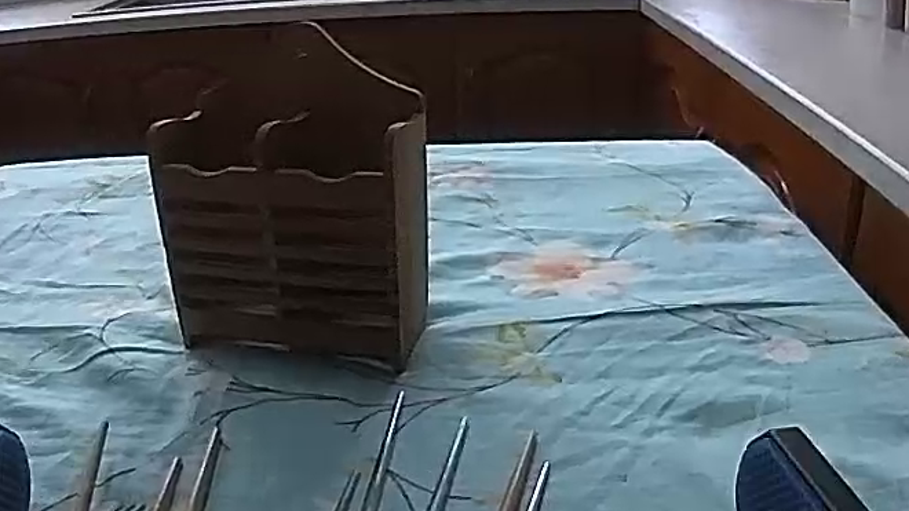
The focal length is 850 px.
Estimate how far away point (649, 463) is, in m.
0.343
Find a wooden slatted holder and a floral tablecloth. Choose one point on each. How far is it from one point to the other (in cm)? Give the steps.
Wooden slatted holder: pixel (289, 252), depth ≈ 43.1 cm
Floral tablecloth: pixel (638, 342), depth ≈ 43.9 cm
Difference across the image ≈ 19.2 cm
Depth difference = 43.9 − 43.1 = 0.8 cm
Total distance = √(difference across the image² + depth difference²) = √(19.2² + 0.8²) = 19.2 cm
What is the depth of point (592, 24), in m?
1.600
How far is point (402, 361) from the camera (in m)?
0.436
